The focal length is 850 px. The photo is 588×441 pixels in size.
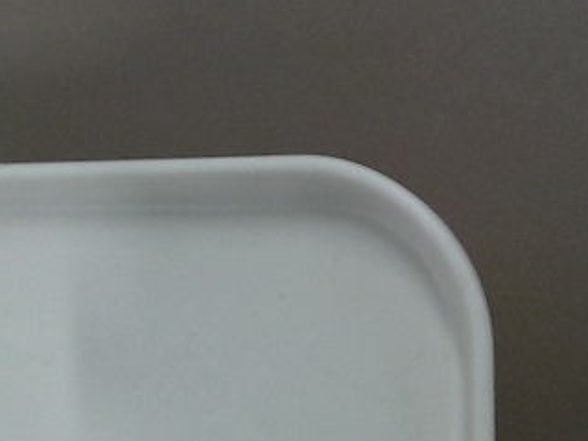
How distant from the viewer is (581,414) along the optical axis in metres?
0.209

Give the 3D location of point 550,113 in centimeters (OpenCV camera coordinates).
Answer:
(6.6, -2.8, 21.3)

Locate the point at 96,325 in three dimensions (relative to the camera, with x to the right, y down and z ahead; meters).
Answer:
(-0.051, 0.027, 0.233)

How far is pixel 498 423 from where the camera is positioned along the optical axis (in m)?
0.215

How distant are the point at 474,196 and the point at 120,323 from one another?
0.322 feet

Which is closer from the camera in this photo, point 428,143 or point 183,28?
point 428,143

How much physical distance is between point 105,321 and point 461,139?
105mm

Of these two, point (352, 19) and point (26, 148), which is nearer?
point (352, 19)

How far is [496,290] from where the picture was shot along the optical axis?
217 mm

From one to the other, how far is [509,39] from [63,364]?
144 mm

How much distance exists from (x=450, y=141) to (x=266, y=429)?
87 mm

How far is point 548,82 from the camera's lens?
0.214 metres

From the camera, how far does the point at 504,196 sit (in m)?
0.217

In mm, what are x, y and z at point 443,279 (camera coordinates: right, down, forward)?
(38, 15, 215)

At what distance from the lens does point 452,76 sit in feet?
0.730

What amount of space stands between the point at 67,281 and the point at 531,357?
0.124 m

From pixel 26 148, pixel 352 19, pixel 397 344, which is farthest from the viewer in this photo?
pixel 26 148

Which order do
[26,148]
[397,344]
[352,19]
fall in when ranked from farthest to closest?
[26,148] → [352,19] → [397,344]

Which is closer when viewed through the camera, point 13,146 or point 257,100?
point 257,100

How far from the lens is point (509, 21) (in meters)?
0.218

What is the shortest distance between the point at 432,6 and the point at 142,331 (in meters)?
0.115

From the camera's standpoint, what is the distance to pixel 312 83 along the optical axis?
0.776ft

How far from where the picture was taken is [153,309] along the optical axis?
0.229 meters
